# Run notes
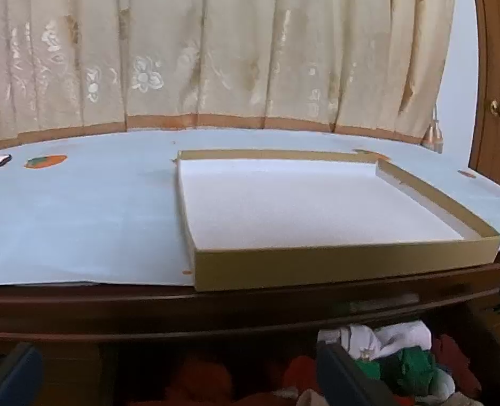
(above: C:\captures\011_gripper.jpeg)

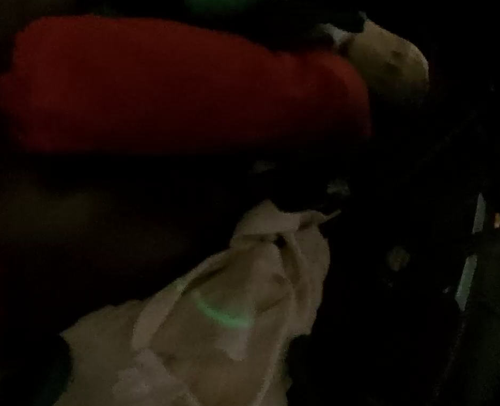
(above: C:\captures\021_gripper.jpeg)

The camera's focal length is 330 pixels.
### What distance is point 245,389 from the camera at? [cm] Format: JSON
{"answer_cm": 8.5}

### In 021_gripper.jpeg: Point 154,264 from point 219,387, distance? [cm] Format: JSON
{"answer_cm": 6.4}

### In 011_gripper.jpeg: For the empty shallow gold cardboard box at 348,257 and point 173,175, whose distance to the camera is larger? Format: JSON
{"answer": "point 173,175"}

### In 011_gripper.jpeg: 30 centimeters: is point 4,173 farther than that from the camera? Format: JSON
{"answer": true}

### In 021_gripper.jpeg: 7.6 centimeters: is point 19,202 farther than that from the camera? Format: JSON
{"answer": true}

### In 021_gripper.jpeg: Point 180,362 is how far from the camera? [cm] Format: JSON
{"answer_cm": 8.4}

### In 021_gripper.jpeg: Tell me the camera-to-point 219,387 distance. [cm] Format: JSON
{"answer_cm": 8.4}

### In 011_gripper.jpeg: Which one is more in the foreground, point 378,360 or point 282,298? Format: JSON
{"answer": "point 282,298"}

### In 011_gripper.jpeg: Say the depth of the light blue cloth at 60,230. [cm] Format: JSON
{"answer_cm": 25.6}

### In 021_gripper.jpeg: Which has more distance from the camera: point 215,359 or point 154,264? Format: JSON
{"answer": "point 154,264"}

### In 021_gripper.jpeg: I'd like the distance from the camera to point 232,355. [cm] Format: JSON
{"answer_cm": 8.9}

